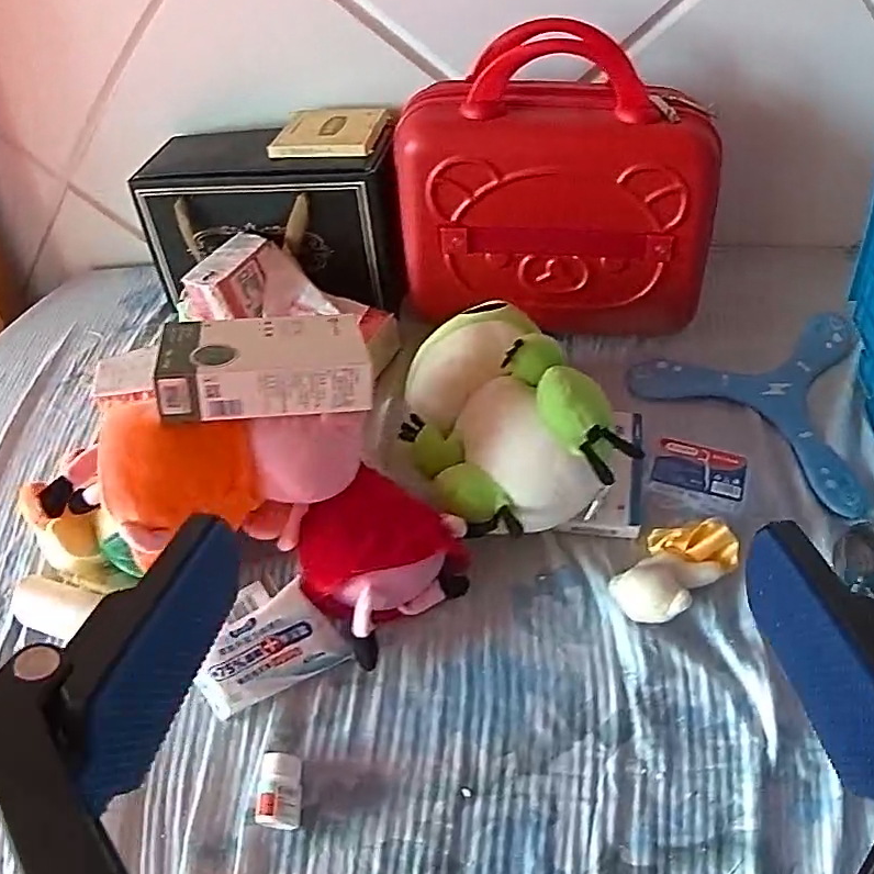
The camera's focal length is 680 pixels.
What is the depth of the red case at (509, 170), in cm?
53.7
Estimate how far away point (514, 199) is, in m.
0.527
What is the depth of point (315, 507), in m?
0.398
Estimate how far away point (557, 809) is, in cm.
32.3
